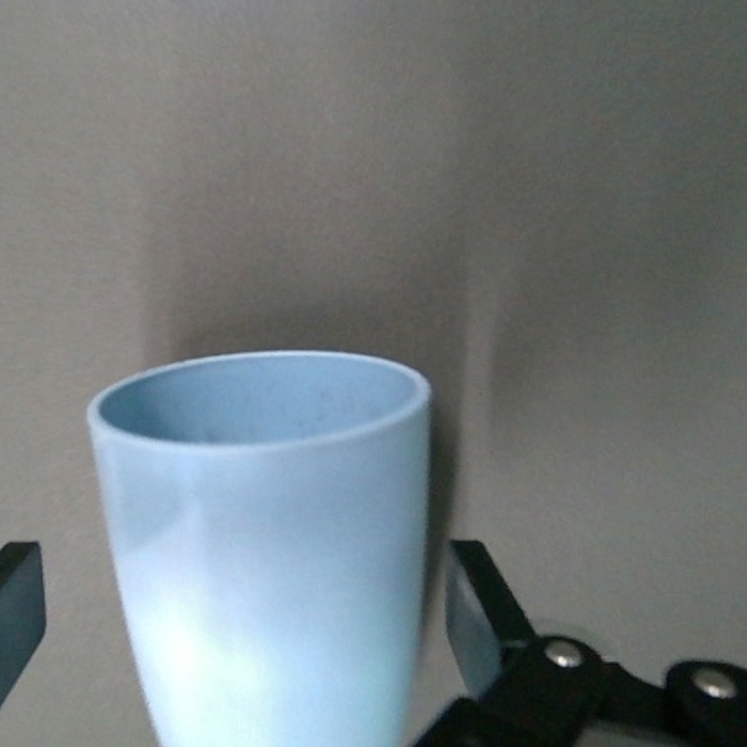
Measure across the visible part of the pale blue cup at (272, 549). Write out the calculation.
Real span ≈ 7.2 cm
Edge pixels: (112, 549), (424, 549)
Span in the image = 424 - 112 = 312 px
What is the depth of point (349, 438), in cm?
13.7
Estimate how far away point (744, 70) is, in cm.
18.7
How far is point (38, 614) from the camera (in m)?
0.149
